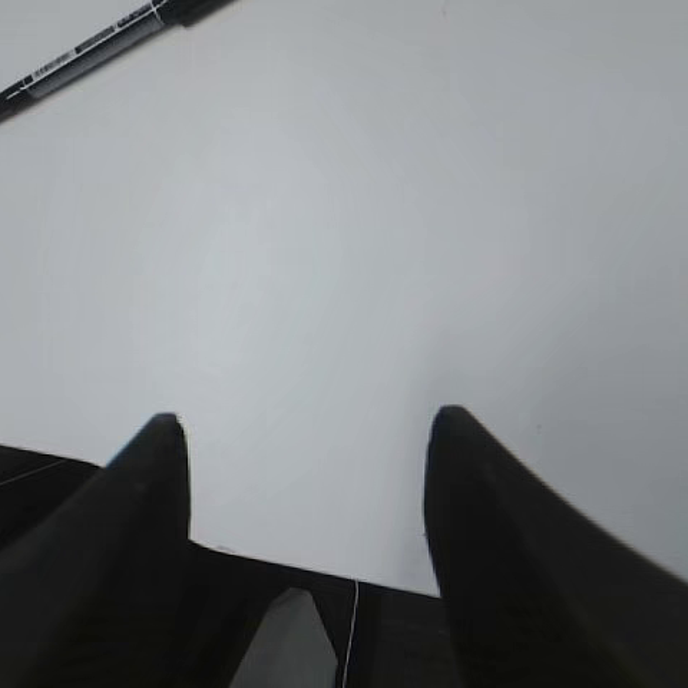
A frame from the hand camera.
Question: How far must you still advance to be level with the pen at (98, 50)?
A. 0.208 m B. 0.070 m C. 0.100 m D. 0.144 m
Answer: A

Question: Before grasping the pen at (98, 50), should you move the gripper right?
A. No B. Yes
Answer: A

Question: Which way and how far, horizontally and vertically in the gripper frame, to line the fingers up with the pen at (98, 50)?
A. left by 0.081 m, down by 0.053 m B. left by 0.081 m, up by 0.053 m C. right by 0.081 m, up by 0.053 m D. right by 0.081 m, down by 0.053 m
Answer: B

